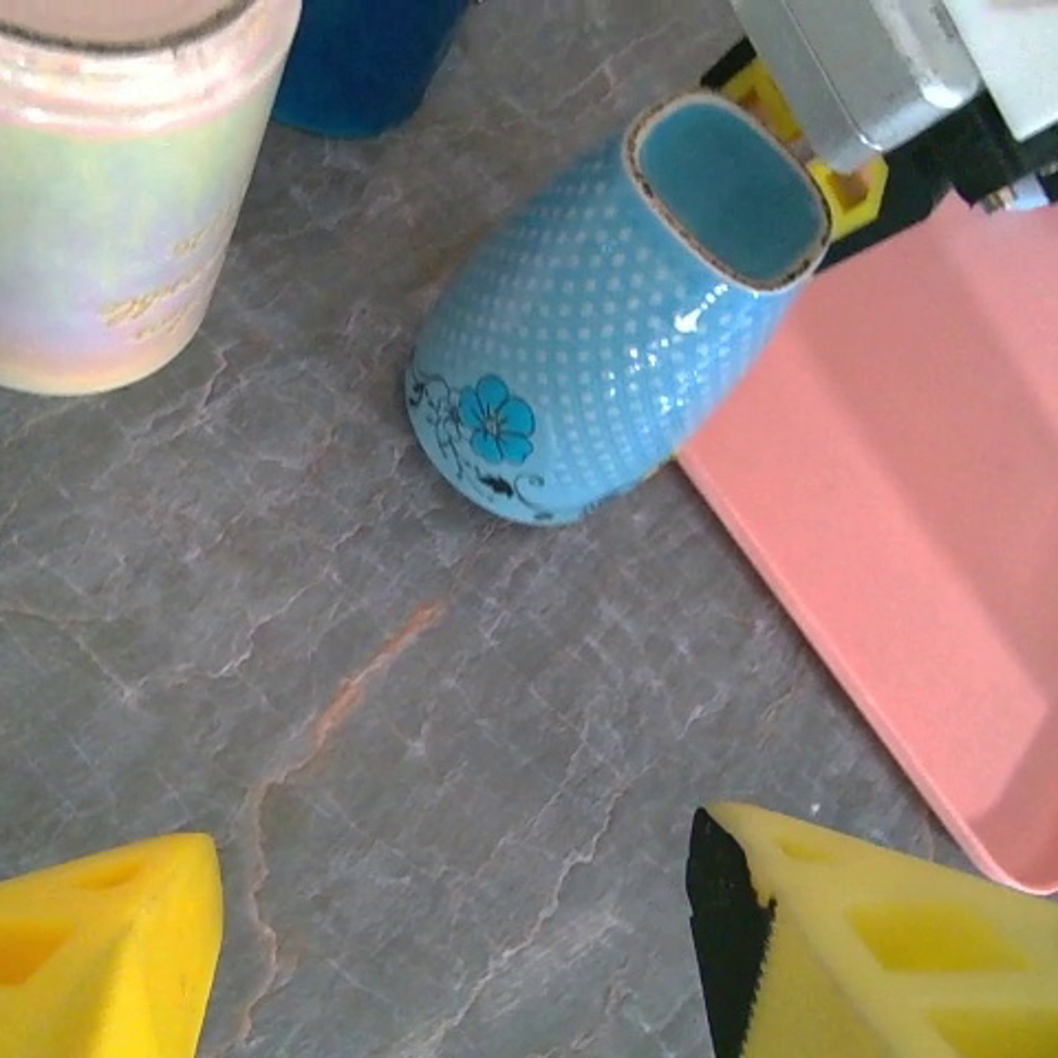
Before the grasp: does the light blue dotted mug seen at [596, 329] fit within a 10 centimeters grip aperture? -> Yes.
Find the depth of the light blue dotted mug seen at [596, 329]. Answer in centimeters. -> 19.6 centimeters.
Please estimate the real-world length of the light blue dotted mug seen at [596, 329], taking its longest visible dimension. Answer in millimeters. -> 119 millimeters.
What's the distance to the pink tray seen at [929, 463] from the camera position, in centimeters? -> 36.1 centimeters.
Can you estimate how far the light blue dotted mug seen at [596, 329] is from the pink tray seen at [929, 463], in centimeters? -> 23.7 centimeters.
